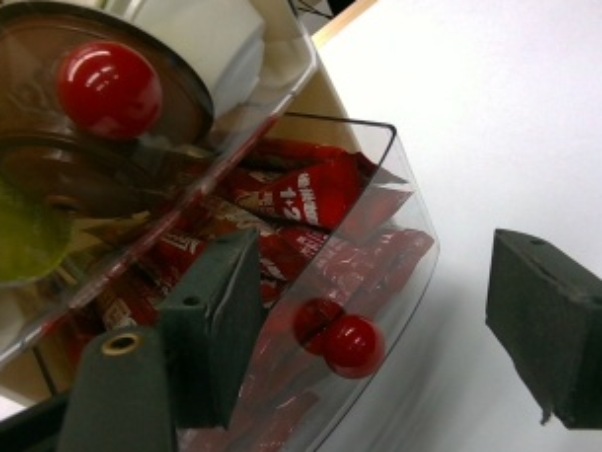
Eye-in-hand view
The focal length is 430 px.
Which one is farther, camera-wise: the surface at (547, 372) or the surface at (510, 50)?
(1) the surface at (510, 50)
(2) the surface at (547, 372)
1
checking depth order, the surface at (480, 34) or the surface at (176, 314) nearer the camera?
(1) the surface at (480, 34)
(2) the surface at (176, 314)
2
From the surface at (510, 50), how far is the surface at (547, 372)?
(1) 14 cm
(2) 27 cm
(3) 51 cm
(4) 95 cm
2
Of the two, the surface at (200, 306) and the surface at (74, 354), which is closest to the camera?
(1) the surface at (200, 306)
(2) the surface at (74, 354)
1
Checking: how far is the surface at (423, 330) from my camera right now?
(1) 12 cm
(2) 17 cm
2
how far is the surface at (74, 354) from the surface at (480, 34) in real life
(1) 33 cm
(2) 71 cm
(3) 15 cm
1
